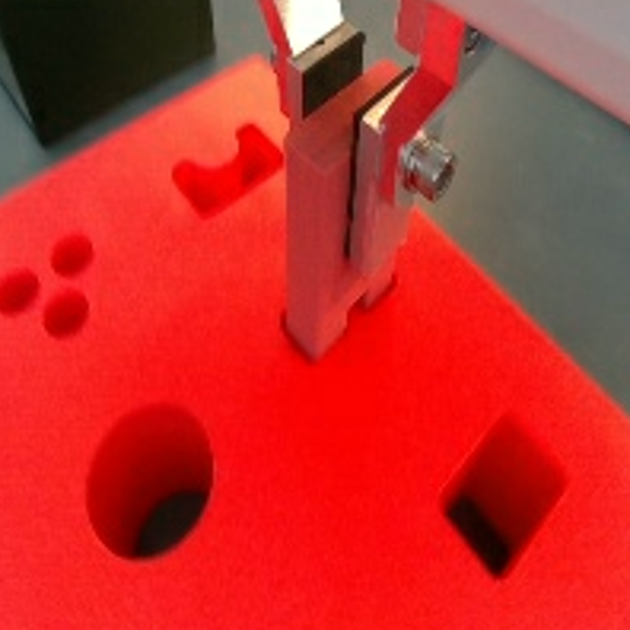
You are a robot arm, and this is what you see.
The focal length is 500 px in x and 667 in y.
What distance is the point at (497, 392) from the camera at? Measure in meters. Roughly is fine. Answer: Close to 0.16 meters.
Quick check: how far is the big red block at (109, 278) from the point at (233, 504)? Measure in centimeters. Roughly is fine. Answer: Close to 8 centimeters.
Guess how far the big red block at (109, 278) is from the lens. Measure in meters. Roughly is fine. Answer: I'd say 0.17 meters.
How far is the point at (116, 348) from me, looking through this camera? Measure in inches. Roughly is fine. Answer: 6 inches from the camera.
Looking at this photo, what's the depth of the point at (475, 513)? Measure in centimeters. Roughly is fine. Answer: 19 centimeters, roughly.
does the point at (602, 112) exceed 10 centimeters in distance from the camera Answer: Yes
